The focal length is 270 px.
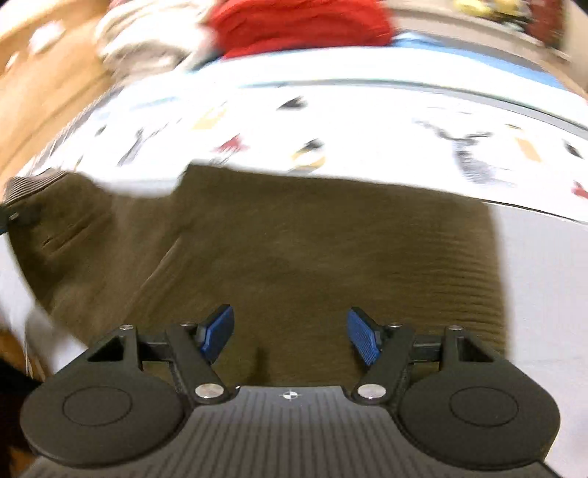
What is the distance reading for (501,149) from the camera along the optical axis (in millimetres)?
345

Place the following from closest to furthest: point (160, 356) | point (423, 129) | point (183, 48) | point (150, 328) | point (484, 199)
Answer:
point (160, 356)
point (150, 328)
point (484, 199)
point (423, 129)
point (183, 48)

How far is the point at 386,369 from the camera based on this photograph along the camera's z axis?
0.220ft

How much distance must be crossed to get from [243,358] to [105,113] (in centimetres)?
101.1

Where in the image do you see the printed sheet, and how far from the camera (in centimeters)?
(367, 124), 42.3 centimeters

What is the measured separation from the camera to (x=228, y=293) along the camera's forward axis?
0.853ft

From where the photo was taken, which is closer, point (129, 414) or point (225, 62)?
point (129, 414)

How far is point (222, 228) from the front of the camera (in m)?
0.29

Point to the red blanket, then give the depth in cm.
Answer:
[301, 22], 61.1 cm

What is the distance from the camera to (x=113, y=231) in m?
0.32

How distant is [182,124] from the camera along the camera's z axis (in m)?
0.53

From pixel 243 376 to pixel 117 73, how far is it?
1.30 m

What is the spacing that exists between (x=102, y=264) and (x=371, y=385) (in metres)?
0.36

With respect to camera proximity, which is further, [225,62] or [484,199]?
[225,62]

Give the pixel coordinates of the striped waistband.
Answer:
(22, 187)

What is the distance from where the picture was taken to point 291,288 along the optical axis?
0.25 meters

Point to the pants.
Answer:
(312, 250)

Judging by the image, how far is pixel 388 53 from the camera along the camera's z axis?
0.61 meters

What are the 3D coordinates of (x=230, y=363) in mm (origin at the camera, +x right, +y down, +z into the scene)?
(-56, 99, 220)

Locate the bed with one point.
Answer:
(543,279)

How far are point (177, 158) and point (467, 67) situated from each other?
0.81m

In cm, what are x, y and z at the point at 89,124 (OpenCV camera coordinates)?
(-76.8, -46.7, 73.8)
